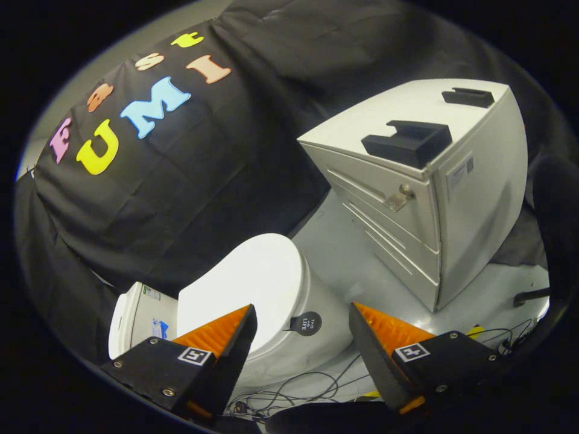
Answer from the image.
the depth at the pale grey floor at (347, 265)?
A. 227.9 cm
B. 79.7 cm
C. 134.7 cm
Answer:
B. 79.7 cm
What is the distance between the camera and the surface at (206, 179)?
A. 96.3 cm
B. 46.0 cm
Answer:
A. 96.3 cm
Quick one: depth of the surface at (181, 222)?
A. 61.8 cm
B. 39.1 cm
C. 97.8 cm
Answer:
C. 97.8 cm
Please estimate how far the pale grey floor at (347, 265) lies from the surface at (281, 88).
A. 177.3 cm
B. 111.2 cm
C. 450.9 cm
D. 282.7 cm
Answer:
B. 111.2 cm
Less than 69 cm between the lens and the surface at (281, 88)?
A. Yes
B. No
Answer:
B. No
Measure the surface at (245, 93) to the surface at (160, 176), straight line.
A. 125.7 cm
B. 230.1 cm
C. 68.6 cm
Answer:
C. 68.6 cm
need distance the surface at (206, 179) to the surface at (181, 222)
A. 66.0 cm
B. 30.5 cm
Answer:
B. 30.5 cm
